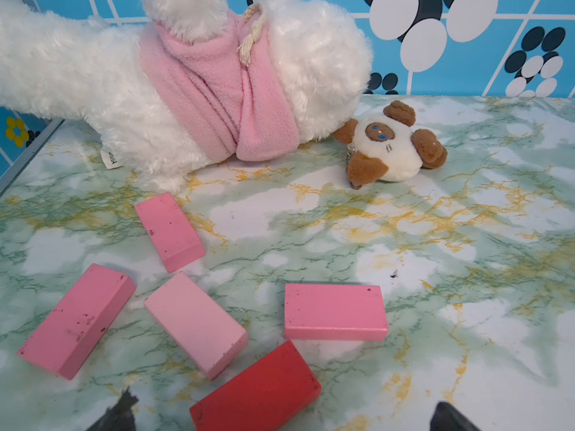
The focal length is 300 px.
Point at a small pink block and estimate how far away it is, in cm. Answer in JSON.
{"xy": [59, 347], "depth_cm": 16.6}
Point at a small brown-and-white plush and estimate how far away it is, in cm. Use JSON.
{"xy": [391, 149], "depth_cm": 26.0}
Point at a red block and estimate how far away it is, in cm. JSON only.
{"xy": [252, 406], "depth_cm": 15.1}
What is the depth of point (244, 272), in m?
0.22
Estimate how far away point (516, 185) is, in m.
0.28
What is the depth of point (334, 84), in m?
0.22
